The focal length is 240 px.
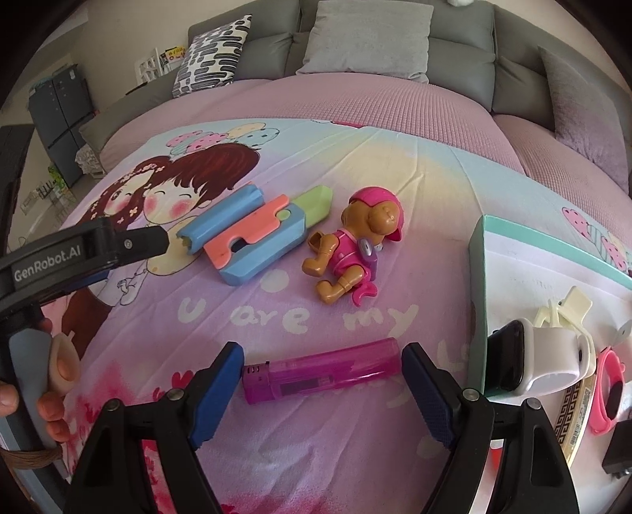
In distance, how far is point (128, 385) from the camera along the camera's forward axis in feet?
0.371

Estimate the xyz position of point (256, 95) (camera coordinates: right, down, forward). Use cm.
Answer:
(-15.7, -45.1, 45.6)

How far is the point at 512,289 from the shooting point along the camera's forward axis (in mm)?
128

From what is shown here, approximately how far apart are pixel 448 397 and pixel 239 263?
0.428 feet

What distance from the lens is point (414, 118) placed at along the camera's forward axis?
0.309 m

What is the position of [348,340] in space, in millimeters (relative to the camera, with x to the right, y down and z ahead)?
(15, 33, 129)

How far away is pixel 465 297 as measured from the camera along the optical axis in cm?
13.3

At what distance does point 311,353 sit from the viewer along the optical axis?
0.126 m

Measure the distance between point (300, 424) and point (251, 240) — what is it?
11.2 centimetres

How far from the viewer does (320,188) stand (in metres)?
0.178

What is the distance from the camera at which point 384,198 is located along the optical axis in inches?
5.37

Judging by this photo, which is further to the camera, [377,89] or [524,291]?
[377,89]

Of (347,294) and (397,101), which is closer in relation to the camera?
(347,294)

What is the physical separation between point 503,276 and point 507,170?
0.191 meters

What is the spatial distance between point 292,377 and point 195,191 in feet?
0.677

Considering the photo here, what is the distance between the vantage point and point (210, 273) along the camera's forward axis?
6.36 inches

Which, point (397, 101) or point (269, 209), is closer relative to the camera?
point (269, 209)

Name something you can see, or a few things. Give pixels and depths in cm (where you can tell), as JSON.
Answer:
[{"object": "blue-and-coral folding toy", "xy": [257, 241], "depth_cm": 14.9}, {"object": "cream clip", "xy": [569, 308]}, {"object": "teal-rimmed tray", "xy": [479, 277], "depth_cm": 11.8}, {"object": "patterned strip", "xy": [575, 419]}, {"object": "pink band", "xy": [610, 392]}, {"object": "white-strapped watch", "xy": [541, 362]}]
